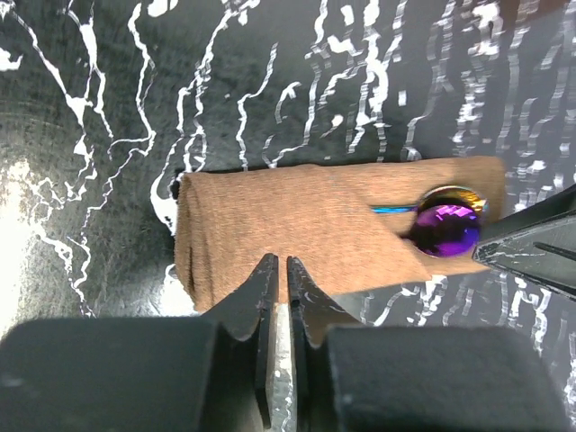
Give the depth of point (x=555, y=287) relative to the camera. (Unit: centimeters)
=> It's 20.8 centimeters away.
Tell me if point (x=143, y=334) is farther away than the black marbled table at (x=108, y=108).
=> nope
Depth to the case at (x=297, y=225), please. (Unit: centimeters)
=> About 20.2 centimeters.
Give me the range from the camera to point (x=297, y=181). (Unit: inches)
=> Around 8.0 inches.
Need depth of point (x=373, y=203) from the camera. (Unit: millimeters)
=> Point (x=373, y=203) sits about 230 millimeters away.
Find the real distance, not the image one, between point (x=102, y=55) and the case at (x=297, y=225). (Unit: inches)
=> 5.2 inches
